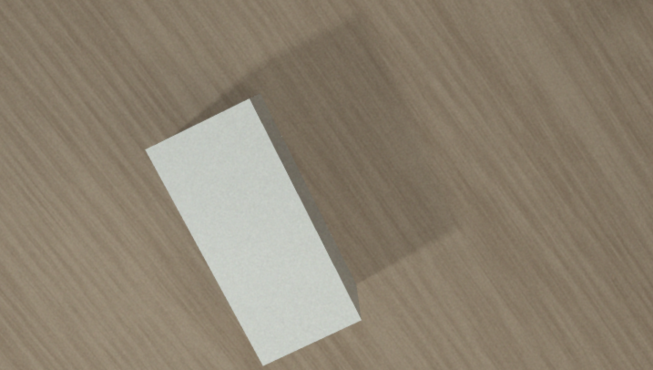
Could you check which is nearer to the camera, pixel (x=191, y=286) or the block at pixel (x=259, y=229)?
Pretty sure it's the block at pixel (x=259, y=229).
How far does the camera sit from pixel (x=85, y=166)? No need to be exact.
Depth: 0.23 m.
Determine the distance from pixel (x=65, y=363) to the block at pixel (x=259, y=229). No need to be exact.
approx 0.10 m
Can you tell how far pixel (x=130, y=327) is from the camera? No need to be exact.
Its depth is about 0.24 m.
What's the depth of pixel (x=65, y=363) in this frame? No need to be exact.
Looks like 0.24 m.
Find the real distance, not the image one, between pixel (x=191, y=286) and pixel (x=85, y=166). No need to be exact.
roughly 0.06 m
